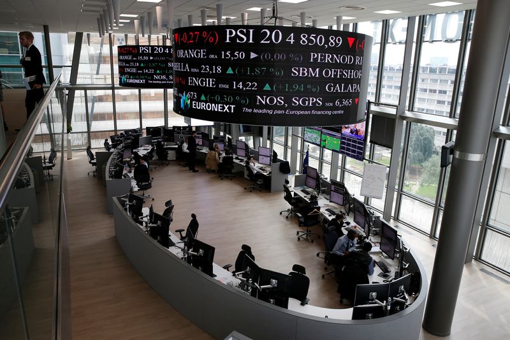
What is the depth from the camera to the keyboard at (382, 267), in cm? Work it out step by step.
Edge pixels: (377, 261), (388, 273)
Actual span across the line of sight ≈ 27.2 cm
Span in the image = √((388 - 377)² + (273 - 261)²) = 16 px
Focal length ≈ 390 px
Distance from the camera = focal length · actual span / span in the image = 390 · 27.2 / 16 = 663.0 cm
